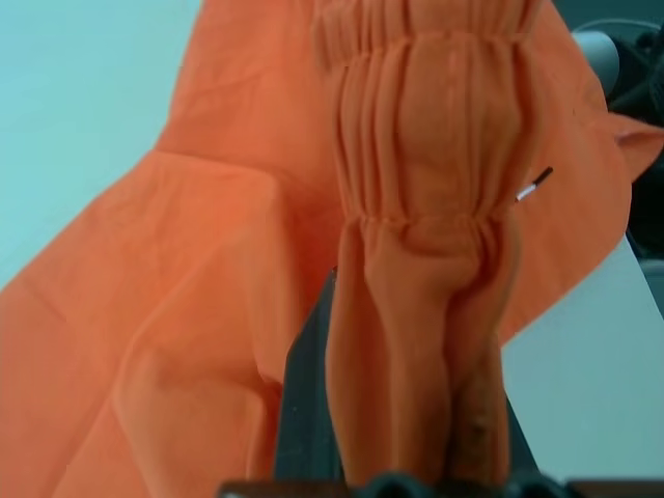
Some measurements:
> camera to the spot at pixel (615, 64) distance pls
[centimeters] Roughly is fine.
37 centimeters
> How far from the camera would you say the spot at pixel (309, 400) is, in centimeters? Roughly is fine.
6 centimeters
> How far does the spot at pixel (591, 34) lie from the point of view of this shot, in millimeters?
388 millimeters
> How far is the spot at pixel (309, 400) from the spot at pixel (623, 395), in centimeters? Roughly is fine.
20 centimeters
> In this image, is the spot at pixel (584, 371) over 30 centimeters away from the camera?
Nope
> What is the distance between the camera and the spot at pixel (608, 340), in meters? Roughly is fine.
0.20 meters
